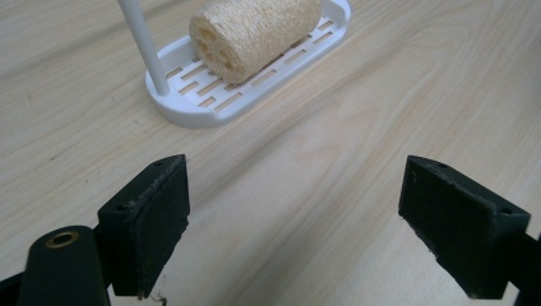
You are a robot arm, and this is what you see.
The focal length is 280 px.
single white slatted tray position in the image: column 192, row 109
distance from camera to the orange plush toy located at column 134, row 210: not in frame
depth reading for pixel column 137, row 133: 16.7 cm
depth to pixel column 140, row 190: 7.0 cm
